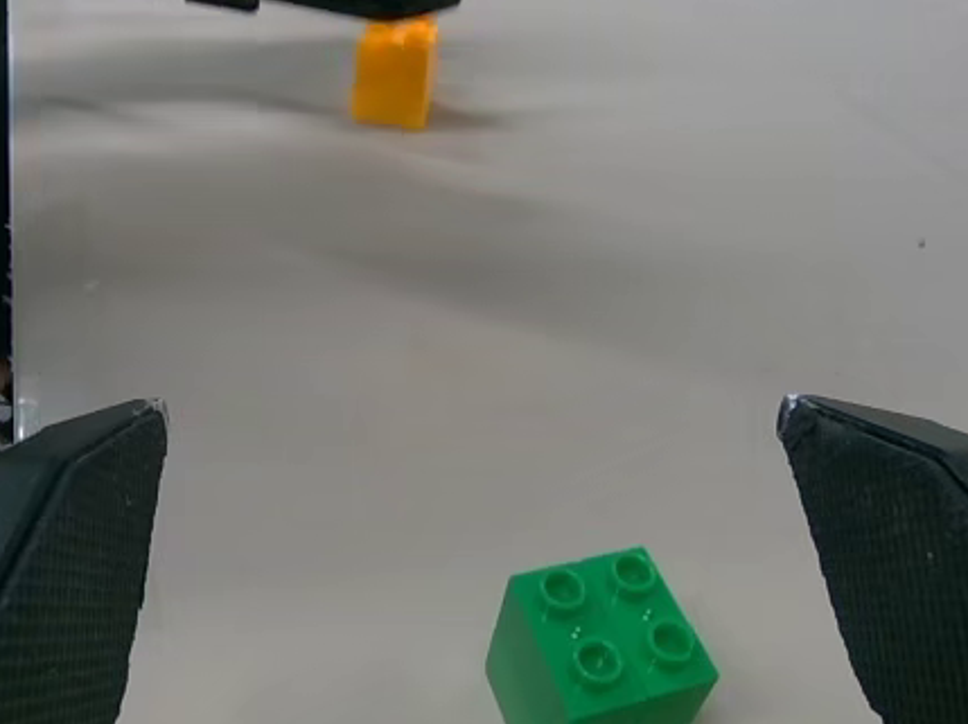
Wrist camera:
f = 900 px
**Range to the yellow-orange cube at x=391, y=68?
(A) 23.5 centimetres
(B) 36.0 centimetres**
(B) 36.0 centimetres

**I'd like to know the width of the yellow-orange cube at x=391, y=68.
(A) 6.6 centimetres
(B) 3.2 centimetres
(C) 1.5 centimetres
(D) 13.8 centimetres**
(B) 3.2 centimetres

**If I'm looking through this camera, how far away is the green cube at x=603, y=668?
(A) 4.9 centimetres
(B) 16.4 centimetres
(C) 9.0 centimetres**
(B) 16.4 centimetres

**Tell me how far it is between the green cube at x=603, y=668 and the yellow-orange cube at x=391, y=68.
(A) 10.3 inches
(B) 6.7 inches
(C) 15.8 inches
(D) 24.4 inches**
(A) 10.3 inches

